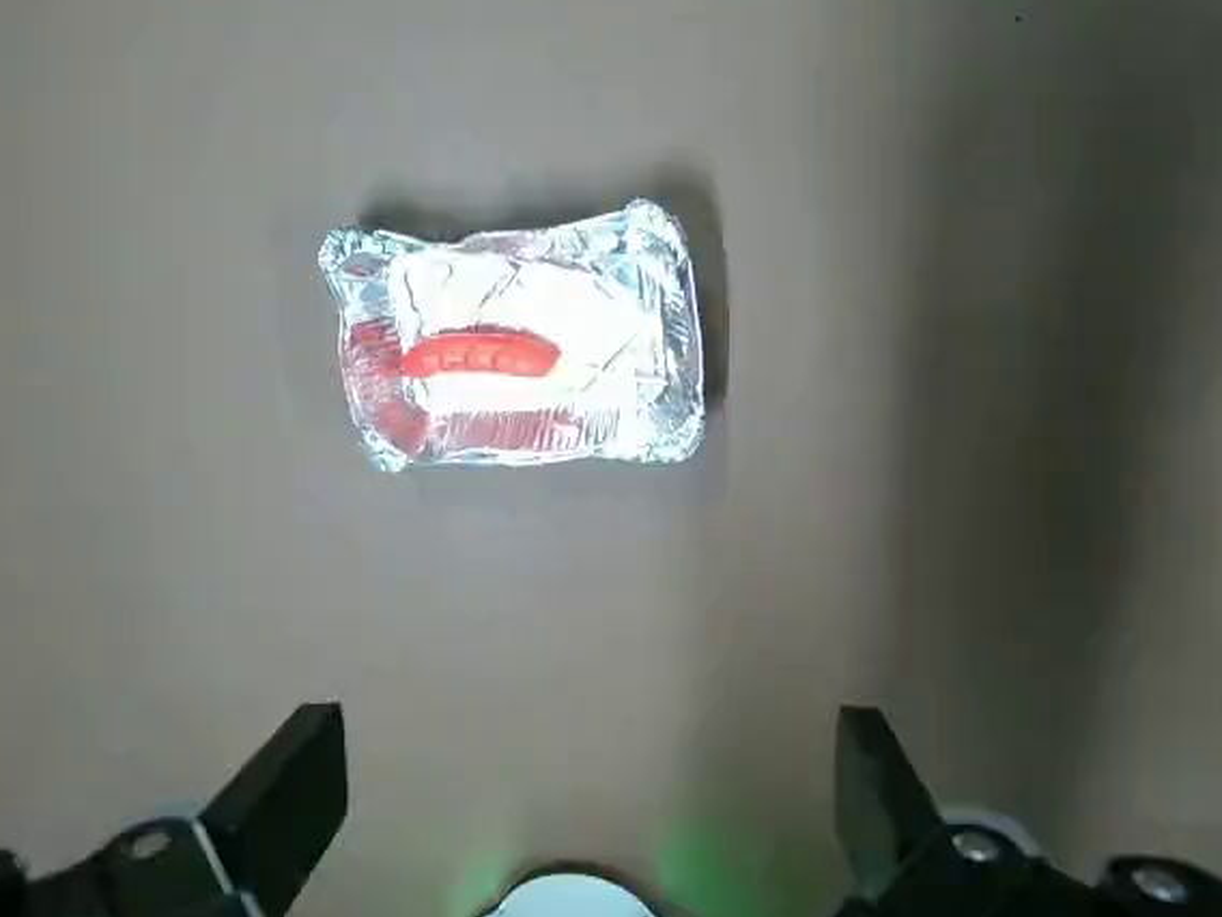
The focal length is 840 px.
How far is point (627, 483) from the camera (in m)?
0.584
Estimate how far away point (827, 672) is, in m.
0.624
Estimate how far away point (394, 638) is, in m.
0.643
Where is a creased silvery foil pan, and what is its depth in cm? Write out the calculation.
Position in the image: (597, 291)
Edges: (341, 361), (697, 327)
Span in pixels = sqrt((697 - 341)^2 + (361 - 327)^2) = 358 px
Real span: about 22.1 cm
Distance = focal length * real span / span in pixels = 840 * 22.1 / 358 = 51.9 cm
